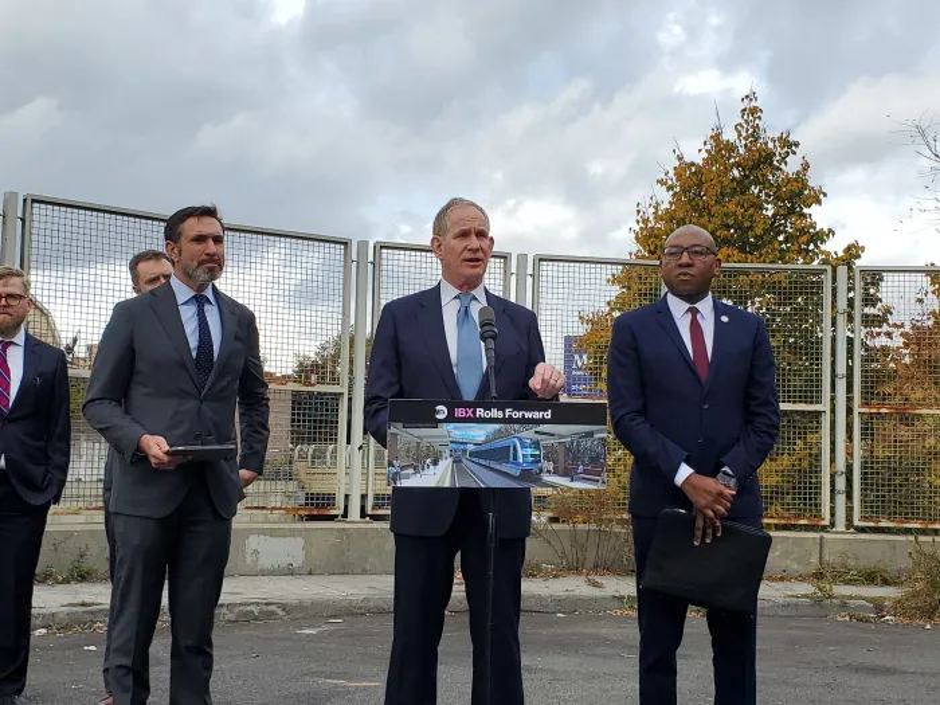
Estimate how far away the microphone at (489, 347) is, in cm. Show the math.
Opposite edges: (486, 305), (493, 400)
Real size across the view ≈ 34.6 cm
Apparent size = √((493 − 486)² + (400 − 305)²) = 95 px
Focal length ≈ 1180 px
Distance from the camera = focal length × real size ÷ apparent size = 1180 × 34.6 ÷ 95 = 429.8 cm
